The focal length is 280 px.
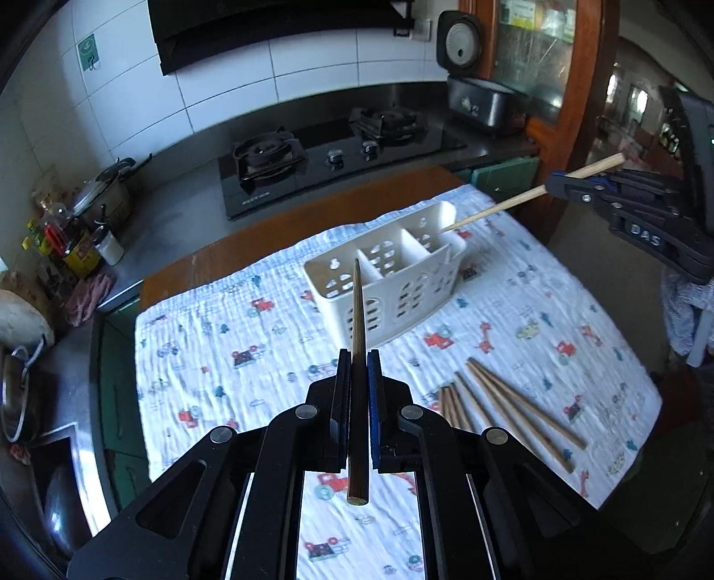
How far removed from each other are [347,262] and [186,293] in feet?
1.116

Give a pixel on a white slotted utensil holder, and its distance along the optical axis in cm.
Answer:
[393, 277], 26.3 cm

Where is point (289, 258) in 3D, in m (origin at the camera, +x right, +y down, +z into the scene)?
(-0.125, -0.054, 0.474)

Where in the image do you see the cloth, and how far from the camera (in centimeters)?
(232, 339), 38.6 centimeters

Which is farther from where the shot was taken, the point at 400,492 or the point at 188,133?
the point at 188,133

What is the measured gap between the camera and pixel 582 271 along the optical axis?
1357 mm

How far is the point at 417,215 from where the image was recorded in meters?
0.321

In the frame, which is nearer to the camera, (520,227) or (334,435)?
(334,435)

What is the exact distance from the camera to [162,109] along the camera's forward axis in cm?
59.7

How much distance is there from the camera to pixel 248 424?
1.012 feet

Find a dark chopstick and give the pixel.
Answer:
(358, 321)

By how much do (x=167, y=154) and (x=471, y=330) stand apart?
105.5 centimetres

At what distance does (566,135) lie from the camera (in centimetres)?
69.9

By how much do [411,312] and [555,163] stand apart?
100.1 cm

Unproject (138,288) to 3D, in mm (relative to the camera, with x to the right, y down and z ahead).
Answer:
(-526, 1, 495)

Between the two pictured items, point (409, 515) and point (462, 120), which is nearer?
point (409, 515)

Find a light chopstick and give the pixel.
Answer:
[500,208]

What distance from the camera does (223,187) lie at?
0.672m

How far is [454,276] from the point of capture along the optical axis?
36.5 cm

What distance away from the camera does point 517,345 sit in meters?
0.349

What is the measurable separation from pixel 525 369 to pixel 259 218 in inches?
23.30
